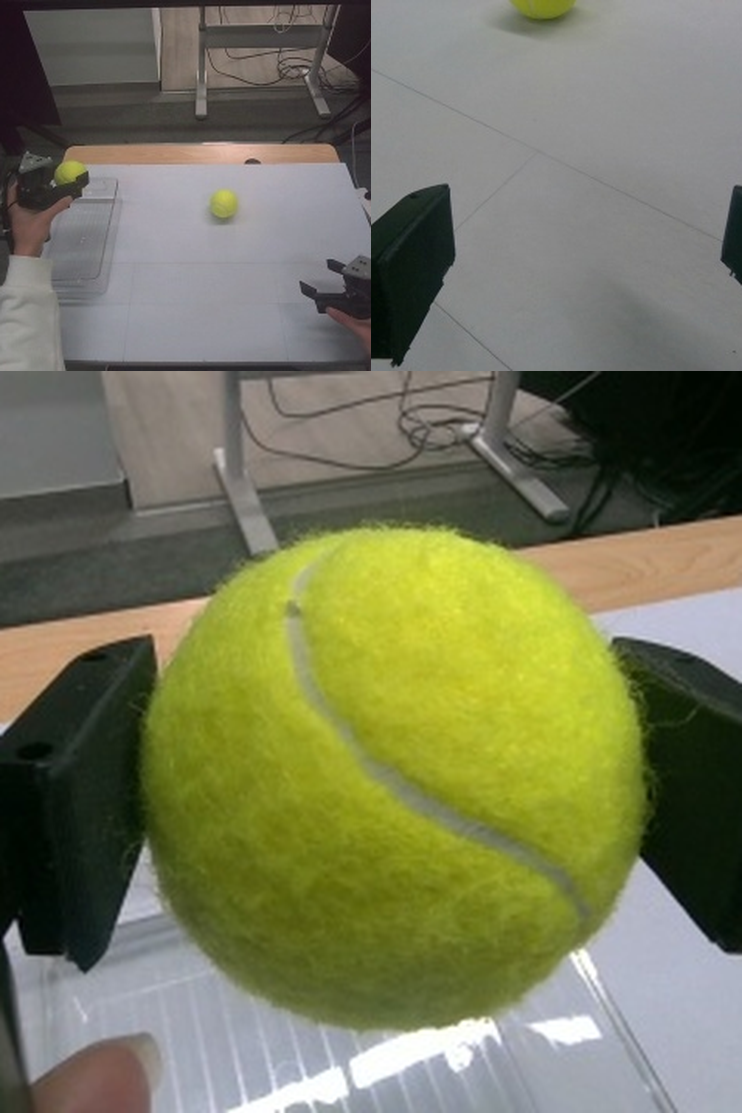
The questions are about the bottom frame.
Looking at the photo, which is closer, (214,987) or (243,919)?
(243,919)

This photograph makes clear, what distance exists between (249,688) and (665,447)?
201.8 centimetres

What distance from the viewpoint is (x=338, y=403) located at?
2.23 m

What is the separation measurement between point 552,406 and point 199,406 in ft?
3.75

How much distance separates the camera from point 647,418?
178.0 cm

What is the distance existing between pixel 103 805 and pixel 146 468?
1992 millimetres

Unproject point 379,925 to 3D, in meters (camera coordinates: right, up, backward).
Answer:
(0.001, -0.021, -0.076)

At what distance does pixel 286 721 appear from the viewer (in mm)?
76

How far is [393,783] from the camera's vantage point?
74mm

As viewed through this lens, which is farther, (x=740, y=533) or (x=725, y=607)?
(x=740, y=533)

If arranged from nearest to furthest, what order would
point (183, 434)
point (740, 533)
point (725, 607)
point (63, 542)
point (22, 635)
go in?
point (22, 635), point (725, 607), point (740, 533), point (63, 542), point (183, 434)

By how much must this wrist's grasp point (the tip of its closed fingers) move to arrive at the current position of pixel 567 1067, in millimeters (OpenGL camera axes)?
(68, -117, -126)

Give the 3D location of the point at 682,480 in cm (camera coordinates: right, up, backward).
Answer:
(81.6, 68.9, -180.3)

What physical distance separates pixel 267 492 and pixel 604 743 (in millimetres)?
1875

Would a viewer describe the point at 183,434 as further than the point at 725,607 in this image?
Yes

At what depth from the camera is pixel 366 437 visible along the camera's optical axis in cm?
207.8

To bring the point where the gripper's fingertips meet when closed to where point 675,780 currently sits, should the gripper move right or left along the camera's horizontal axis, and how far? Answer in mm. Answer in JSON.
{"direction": "right", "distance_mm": 43}

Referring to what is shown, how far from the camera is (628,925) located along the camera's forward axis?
27.3 cm

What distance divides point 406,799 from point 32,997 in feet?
0.72

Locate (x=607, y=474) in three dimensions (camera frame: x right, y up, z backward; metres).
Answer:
(0.698, 0.793, -2.019)

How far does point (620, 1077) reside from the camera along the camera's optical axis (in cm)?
23.4

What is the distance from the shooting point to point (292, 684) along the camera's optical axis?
7.6 centimetres

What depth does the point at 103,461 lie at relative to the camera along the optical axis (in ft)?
5.27

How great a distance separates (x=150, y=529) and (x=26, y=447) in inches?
12.86

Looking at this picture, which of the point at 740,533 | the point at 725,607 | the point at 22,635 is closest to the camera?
the point at 22,635

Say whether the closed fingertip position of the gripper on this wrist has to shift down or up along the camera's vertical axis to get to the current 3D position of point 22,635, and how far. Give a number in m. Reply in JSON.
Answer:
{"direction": "up", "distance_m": 0.059}

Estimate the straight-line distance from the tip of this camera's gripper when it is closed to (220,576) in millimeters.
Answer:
1519
